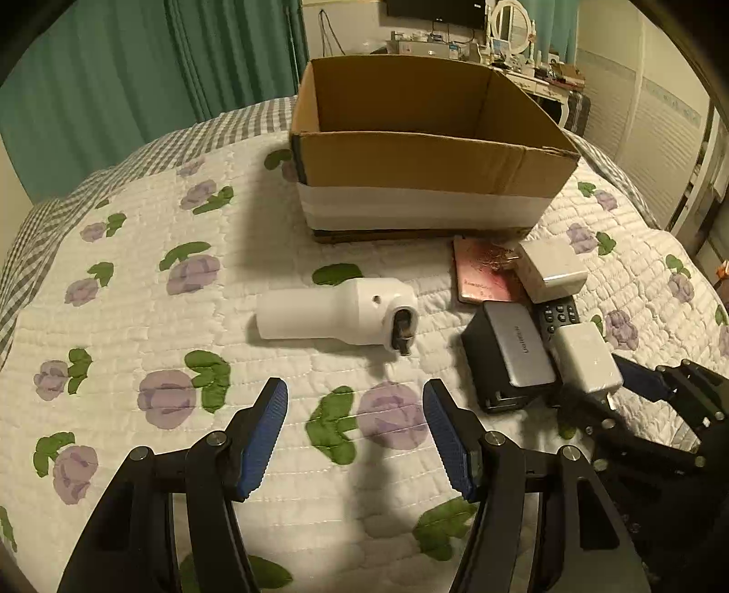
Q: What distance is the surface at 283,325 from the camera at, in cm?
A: Approximately 16.8 cm.
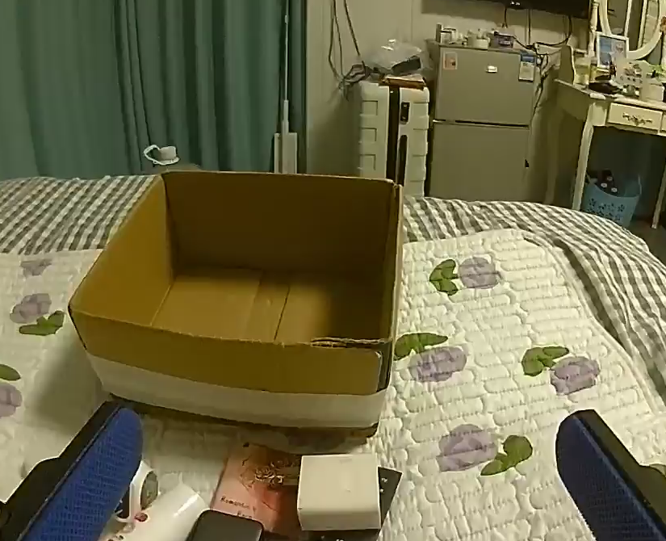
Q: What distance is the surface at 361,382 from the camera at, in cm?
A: Approximately 30.3 cm.
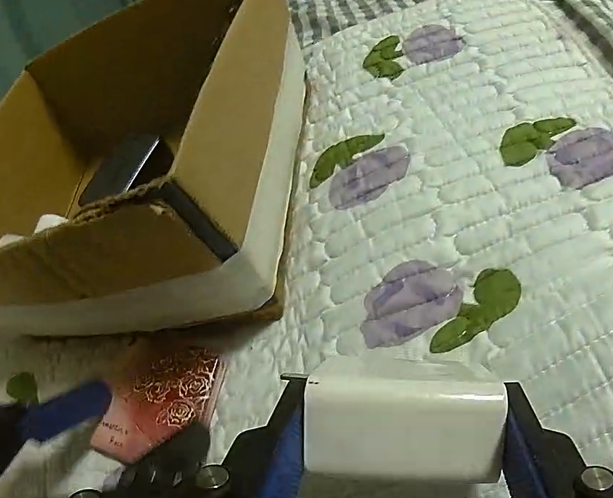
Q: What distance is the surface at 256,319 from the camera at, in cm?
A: Approximately 22.5 cm.
